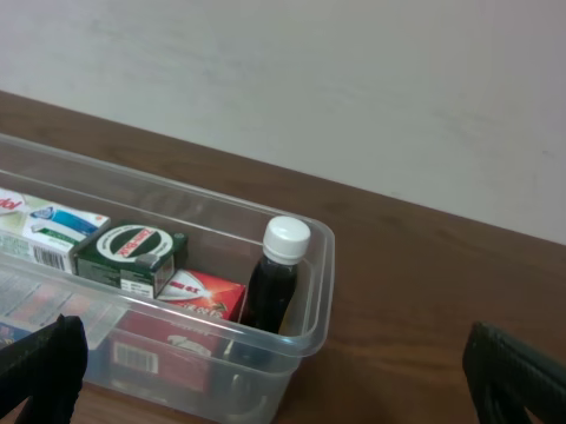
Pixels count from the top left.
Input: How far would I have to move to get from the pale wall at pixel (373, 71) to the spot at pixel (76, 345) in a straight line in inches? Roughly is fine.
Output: 21 in.
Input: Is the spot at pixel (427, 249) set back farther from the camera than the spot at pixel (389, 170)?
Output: No.
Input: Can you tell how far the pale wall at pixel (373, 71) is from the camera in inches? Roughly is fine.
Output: 21 in.
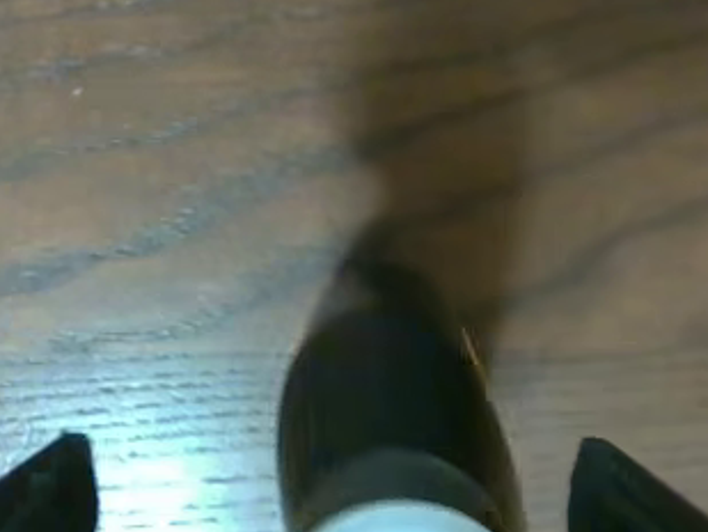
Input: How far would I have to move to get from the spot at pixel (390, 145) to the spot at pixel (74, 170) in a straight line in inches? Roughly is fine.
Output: 3 in.
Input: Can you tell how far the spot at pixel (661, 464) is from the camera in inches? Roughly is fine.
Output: 7 in.
